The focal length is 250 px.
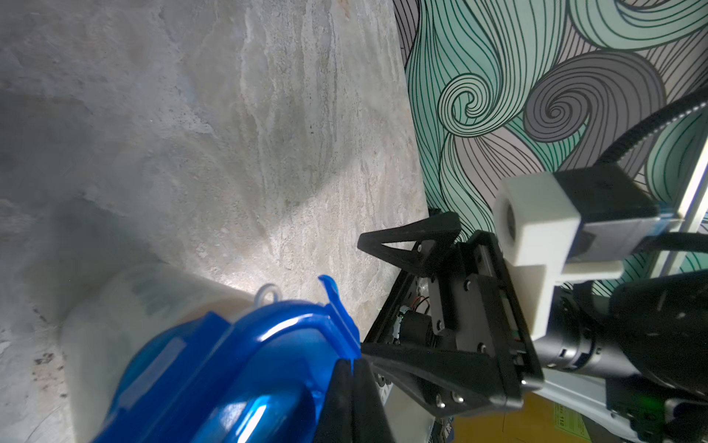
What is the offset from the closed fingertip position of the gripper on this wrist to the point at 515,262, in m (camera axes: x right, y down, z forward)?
(0.081, -0.034, 0.025)

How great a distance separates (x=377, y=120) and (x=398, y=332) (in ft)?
1.104

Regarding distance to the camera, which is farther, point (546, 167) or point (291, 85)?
point (546, 167)

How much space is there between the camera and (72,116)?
135 mm

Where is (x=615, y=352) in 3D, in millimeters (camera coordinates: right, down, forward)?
(175, 77, 162)

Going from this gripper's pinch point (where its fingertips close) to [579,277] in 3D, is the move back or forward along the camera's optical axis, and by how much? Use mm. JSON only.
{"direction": "forward", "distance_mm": 18}

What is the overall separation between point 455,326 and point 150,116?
0.837ft

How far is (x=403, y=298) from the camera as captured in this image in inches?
18.66

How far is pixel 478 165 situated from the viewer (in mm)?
548

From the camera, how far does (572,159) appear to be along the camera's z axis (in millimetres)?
463

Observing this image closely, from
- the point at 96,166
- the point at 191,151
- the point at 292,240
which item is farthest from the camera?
the point at 292,240

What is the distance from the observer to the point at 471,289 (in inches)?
6.94

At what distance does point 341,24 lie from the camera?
30.0cm

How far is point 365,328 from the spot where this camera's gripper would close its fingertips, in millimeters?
312

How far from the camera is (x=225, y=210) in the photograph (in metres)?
0.203

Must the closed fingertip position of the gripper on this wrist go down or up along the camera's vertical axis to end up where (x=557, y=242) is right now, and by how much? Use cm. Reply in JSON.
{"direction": "up", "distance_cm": 4.4}

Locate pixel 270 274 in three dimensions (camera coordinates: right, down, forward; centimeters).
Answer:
(-7.6, 4.4, 24.2)

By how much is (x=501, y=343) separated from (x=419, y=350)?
47mm

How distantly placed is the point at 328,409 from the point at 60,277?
167 millimetres

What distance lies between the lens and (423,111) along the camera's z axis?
537 mm

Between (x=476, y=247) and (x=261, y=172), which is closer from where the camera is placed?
(x=476, y=247)

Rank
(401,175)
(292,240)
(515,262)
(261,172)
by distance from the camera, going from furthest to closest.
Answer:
1. (401,175)
2. (292,240)
3. (261,172)
4. (515,262)

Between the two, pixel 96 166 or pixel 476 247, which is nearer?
pixel 96 166

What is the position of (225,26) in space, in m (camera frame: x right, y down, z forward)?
(-0.097, -0.147, 0.194)

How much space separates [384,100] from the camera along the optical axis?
38.9 centimetres

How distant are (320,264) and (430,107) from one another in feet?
1.375

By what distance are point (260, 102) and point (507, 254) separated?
8.65 inches
